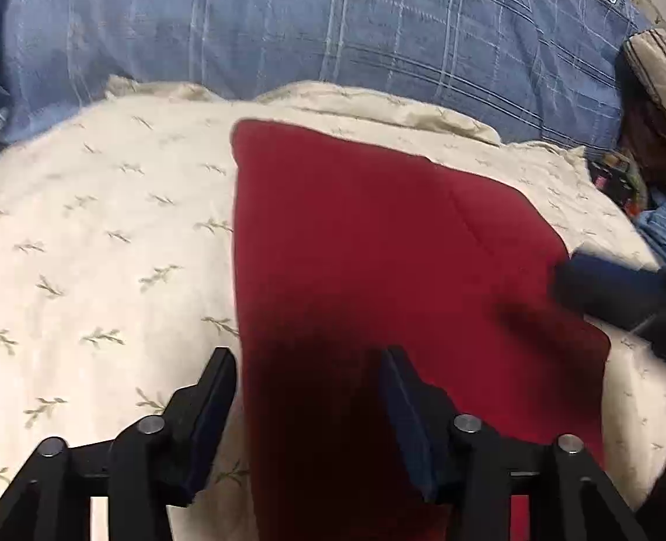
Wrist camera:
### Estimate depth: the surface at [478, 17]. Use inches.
It's roughly 13.2 in from the lens.

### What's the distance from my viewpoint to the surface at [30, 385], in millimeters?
134 mm, roughly.

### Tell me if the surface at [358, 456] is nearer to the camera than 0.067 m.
no

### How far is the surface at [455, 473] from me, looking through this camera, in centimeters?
I'd estimate 7.0 cm.

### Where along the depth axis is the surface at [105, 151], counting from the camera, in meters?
Looks like 0.254 m.

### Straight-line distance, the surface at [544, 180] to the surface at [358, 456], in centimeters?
Roughly 44.4 cm in a straight line.

